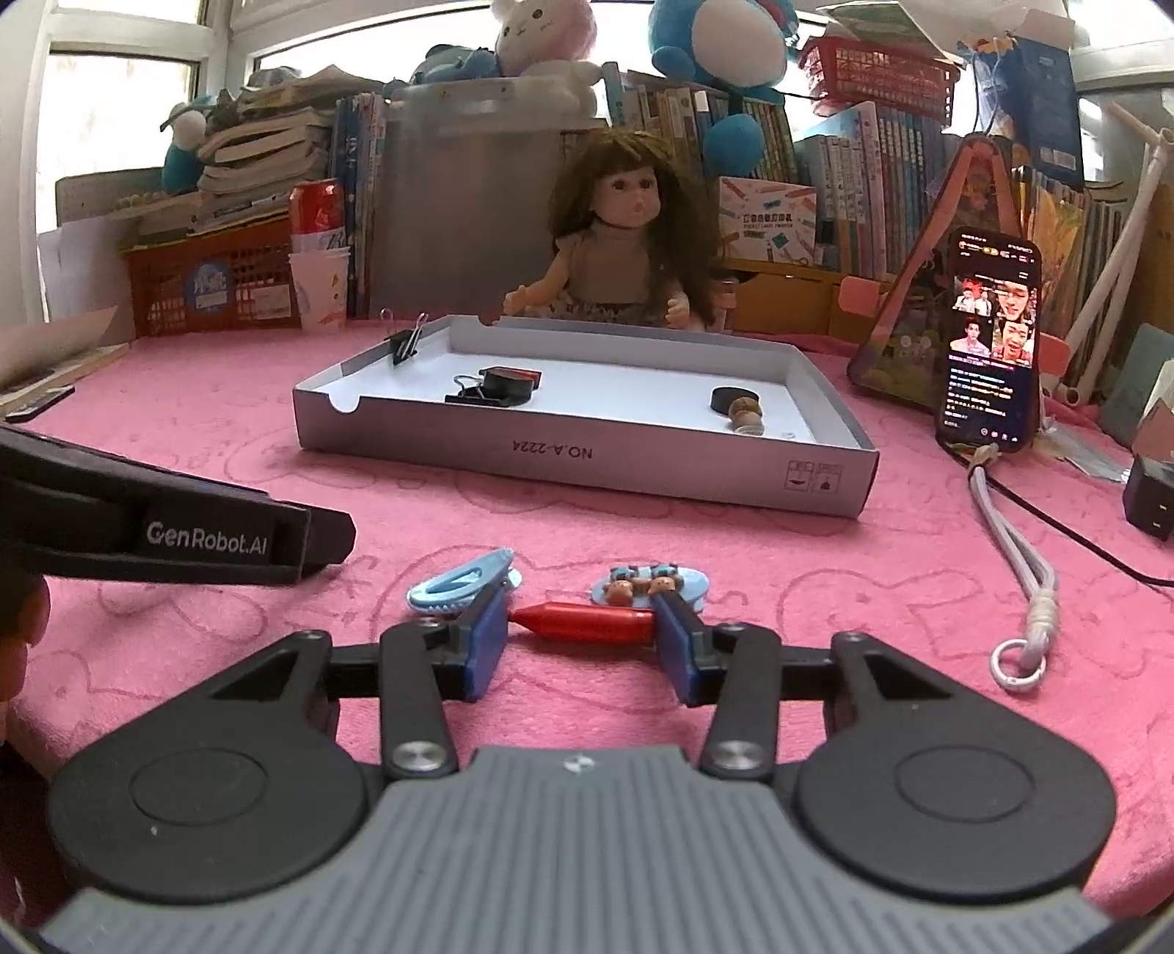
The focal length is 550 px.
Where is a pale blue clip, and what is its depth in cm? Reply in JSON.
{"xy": [450, 591], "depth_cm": 17.3}
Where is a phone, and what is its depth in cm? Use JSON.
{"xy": [992, 323], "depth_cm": 31.5}
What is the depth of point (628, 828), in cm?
4.6
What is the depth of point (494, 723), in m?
0.137
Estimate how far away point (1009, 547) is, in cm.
20.5
